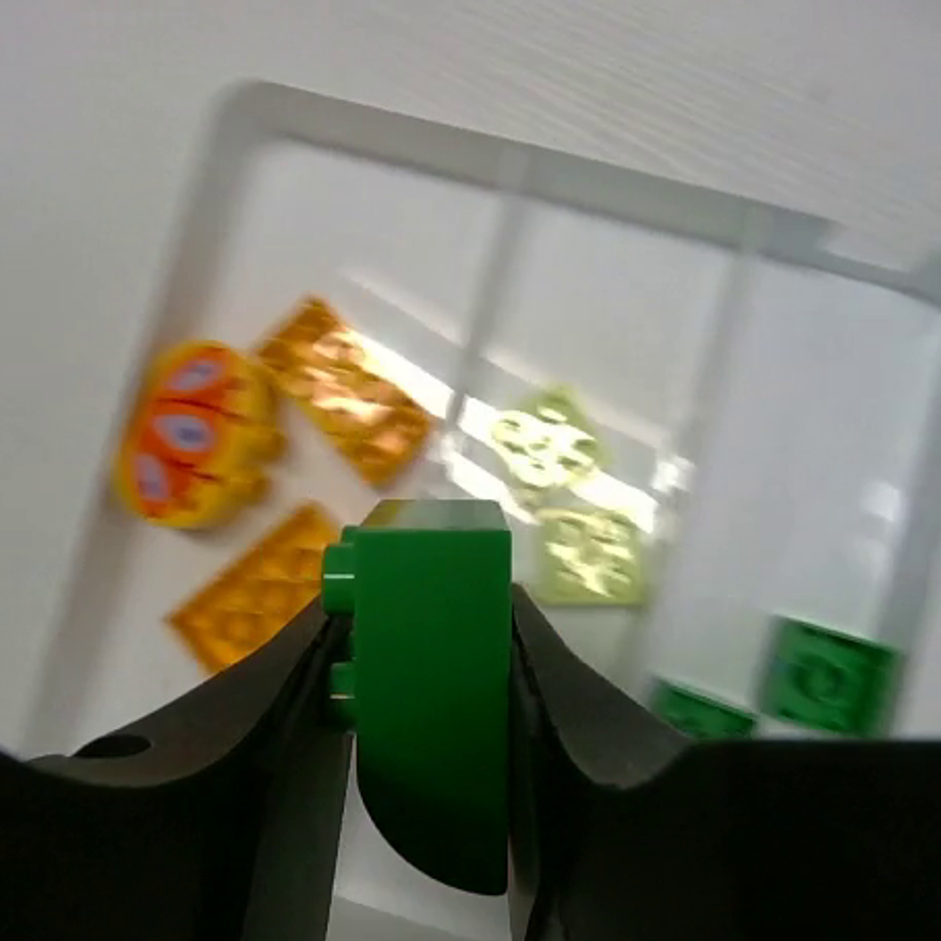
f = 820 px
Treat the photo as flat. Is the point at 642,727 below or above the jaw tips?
below
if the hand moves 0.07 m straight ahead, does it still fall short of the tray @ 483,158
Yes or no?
yes
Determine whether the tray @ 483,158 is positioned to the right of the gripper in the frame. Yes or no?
yes
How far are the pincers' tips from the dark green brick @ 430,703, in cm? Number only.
5
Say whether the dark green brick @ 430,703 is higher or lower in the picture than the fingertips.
lower
